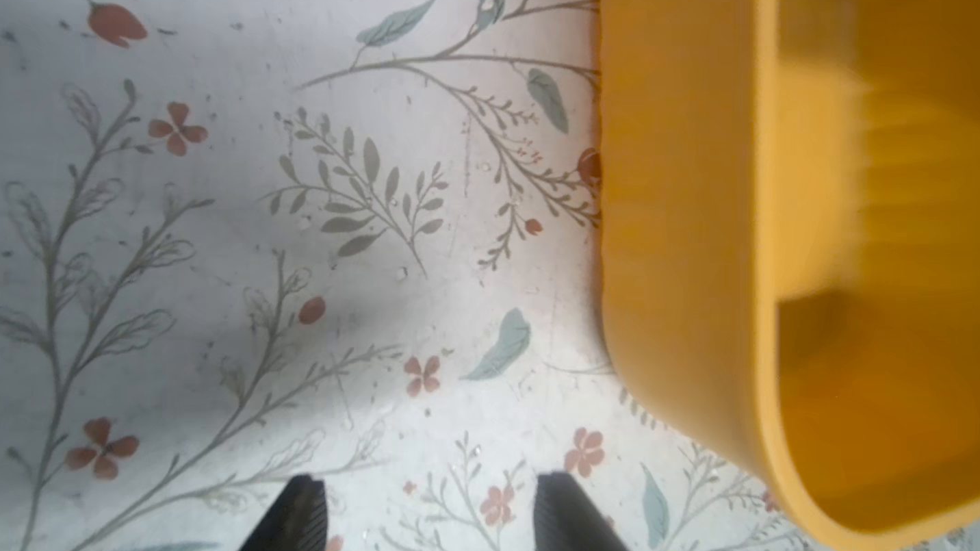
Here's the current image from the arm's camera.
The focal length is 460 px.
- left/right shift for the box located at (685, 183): right: 2.6 inches
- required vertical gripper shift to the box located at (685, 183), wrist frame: up: 1.8 inches
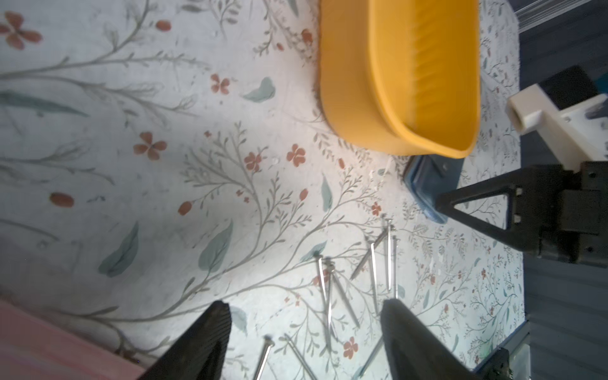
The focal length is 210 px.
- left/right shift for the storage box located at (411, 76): right: 5.0 inches
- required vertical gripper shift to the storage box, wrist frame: up: 3.4 inches
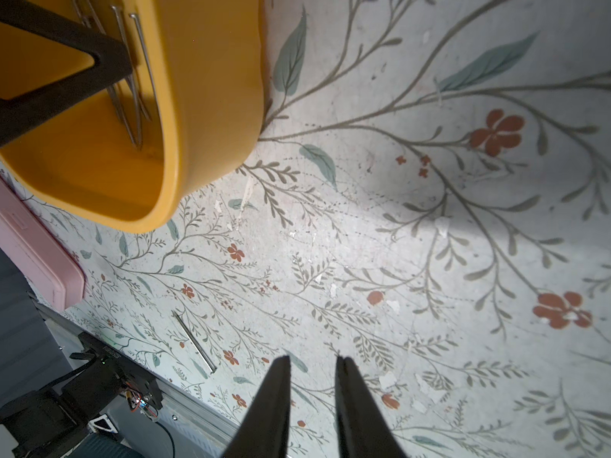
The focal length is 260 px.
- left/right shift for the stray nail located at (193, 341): left: 5.1 inches
